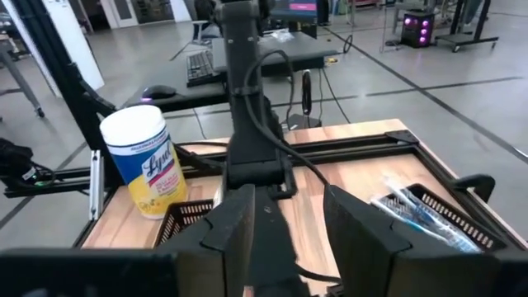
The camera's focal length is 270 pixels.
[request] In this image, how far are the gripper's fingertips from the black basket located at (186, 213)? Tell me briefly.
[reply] Right now, the black basket located at (186, 213) is 17.5 inches from the gripper tips.
